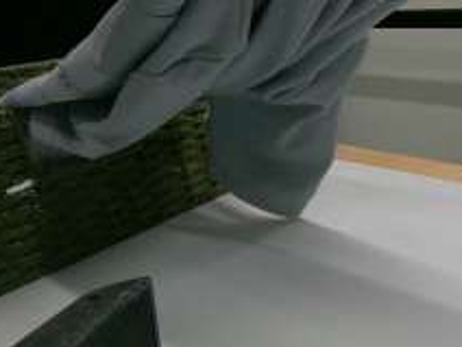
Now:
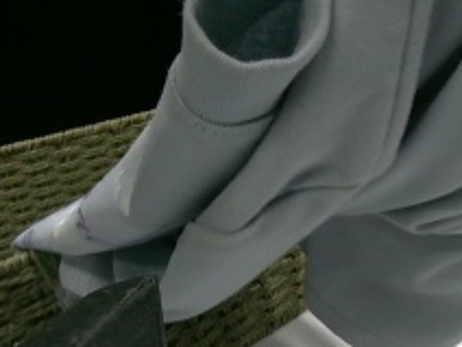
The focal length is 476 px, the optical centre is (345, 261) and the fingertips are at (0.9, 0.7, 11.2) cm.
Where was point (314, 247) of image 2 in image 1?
[213, 126]
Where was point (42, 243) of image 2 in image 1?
[25, 95]
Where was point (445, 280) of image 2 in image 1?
[296, 145]
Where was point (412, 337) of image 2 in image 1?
[280, 190]
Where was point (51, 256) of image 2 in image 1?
[22, 113]
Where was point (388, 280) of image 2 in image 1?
[261, 147]
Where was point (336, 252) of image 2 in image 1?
[228, 128]
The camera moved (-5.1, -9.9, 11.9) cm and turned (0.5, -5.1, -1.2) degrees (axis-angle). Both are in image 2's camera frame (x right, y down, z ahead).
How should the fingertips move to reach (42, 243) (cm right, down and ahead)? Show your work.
Same point in image 1: (25, 95)
Lens distortion: small
With the camera's turn undone = (25, 95) rotated by (-0.5, 5.1, 1.2) degrees = (87, 102)
Disparity in y = 102 - 243 = -141 px
Pixels from centre = 102 - 261 = -159 px
Depth = (focal length * move down - pixels from centre * move ahead) / disparity = (476 * (-9.9) - (-159) * 11.9) / (-141) = (-4712.4 - (-1892.1)) / (-141) = -2820.3 / (-141) = 20.0 cm
Right of the camera ~ -12.9 cm
Down from the camera ~ -0.8 cm
From the fingertips = (right, down, depth) - fingertips = (-12.9, -0.8, 20.0) - (0.9, 0.7, 11.2) = (-13.8, -1.5, 8.8) cm
Between the fingers? no
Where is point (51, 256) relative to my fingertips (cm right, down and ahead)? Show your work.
Same point in image 1: (22, 113)
Lens distortion: small
With the camera's turn undone = (22, 113) rotated by (-0.5, 5.1, 1.2) degrees = (84, 119)
Disparity in y = 119 - 256 = -137 px
Pixels from centre = 119 - 261 = -142 px
Depth = (focal length * move down - pixels from centre * move ahead) / disparity = (476 * (-9.9) - (-142) * 11.9) / (-137) = (-4712.4 - (-1689.8)) / (-137) = -3022.6 / (-137) = 22.1 cm
Right of the camera ~ -13.9 cm
Down from the camera ~ -0.2 cm
From the fingertips = (right, down, depth) - fingertips = (-13.9, -0.2, 22.1) - (0.9, 0.7, 11.2) = (-14.8, -0.9, 10.9) cm
Between the fingers? no
